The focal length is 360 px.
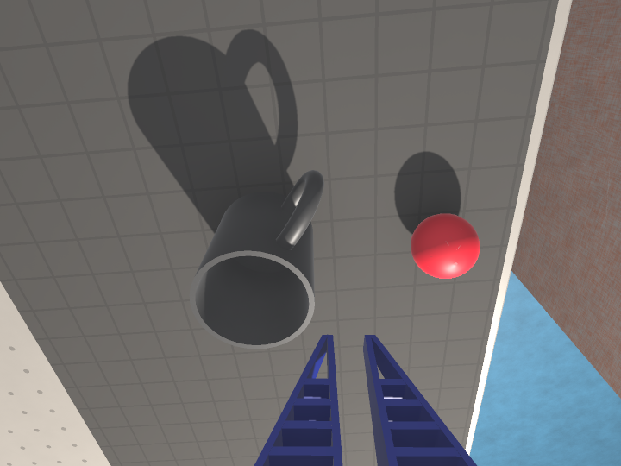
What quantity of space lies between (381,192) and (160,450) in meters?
0.356

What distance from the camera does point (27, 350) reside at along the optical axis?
1.036ft

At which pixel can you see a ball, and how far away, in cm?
[445,246], 22.0 cm

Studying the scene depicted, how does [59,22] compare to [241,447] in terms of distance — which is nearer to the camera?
[59,22]

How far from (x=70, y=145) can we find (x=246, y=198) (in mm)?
114

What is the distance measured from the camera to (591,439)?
147.3 centimetres

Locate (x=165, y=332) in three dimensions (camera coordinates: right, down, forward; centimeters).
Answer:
(-12.1, 8.3, 30.5)

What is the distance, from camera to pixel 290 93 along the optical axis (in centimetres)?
21.5

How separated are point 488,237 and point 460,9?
148 mm

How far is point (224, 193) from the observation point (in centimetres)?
24.5

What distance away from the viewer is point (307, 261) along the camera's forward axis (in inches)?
7.91

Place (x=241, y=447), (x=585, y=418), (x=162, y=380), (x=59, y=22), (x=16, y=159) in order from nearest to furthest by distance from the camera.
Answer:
(x=59, y=22)
(x=16, y=159)
(x=162, y=380)
(x=241, y=447)
(x=585, y=418)

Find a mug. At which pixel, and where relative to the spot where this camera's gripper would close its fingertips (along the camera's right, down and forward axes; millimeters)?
(256, 284), offset (-49, 3, 147)

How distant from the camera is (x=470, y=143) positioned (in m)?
0.229

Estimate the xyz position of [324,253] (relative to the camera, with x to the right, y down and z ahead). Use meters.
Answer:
(0.010, 0.015, 0.268)

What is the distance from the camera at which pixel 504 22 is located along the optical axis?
0.198 m

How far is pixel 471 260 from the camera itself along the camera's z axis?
0.732ft

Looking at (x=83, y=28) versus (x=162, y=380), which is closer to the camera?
(x=83, y=28)

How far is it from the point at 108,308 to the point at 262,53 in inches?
8.96
